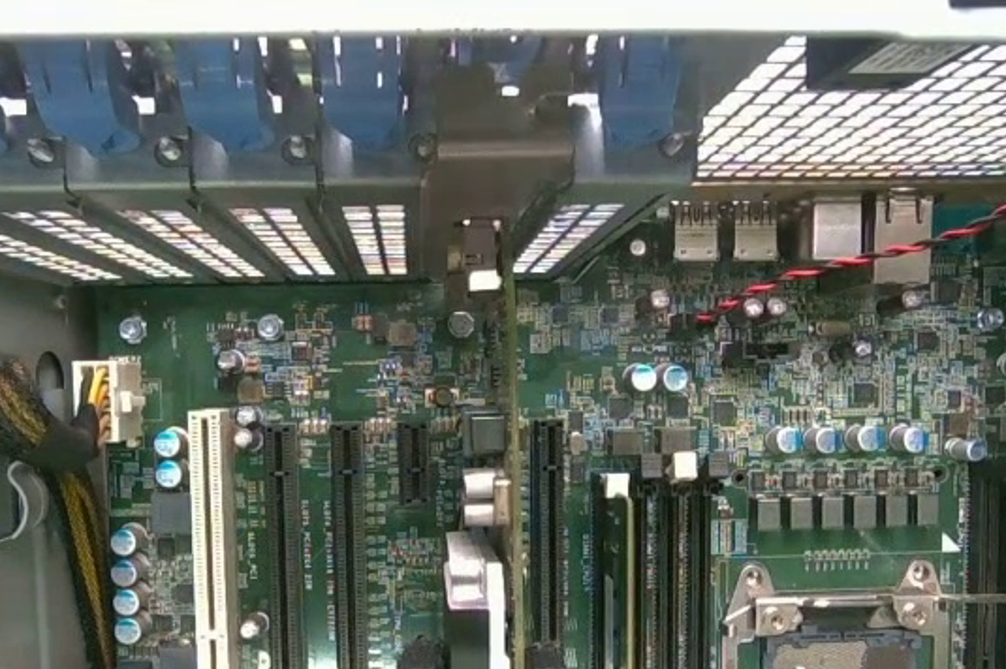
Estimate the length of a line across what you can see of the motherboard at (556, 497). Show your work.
True size ≈ 28.5 cm
Opposite edges: (107, 471), (999, 523)
Apparent size = sqrt((999 - 107)^2 + (523 - 471)^2) = 894 px
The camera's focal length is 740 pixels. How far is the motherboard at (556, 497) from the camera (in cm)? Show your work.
Depth = focal length * true size / apparent size = 740 * 28.5 / 894 = 23.6 cm
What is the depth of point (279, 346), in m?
0.23
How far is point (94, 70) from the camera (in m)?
0.10
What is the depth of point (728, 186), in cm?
19.9
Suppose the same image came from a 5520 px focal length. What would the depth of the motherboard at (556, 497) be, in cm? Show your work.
Depth = focal length * true size / apparent size = 5520 * 28.5 / 894 = 176.0 cm
